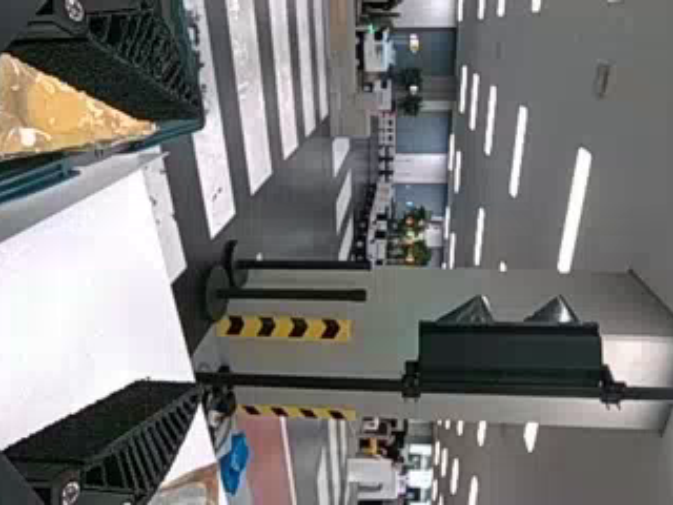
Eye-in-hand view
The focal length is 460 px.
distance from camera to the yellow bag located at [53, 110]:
0.26 m
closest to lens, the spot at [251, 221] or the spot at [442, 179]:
the spot at [251, 221]
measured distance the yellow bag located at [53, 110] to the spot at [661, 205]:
3.27 m
